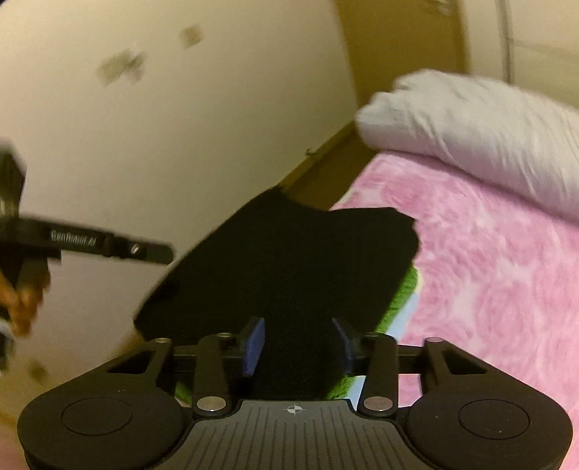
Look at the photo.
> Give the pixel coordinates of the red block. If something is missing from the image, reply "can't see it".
can't see it
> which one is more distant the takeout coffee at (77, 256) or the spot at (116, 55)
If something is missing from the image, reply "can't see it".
can't see it
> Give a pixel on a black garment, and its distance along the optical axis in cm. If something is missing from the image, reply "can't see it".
(295, 272), 28.7 cm
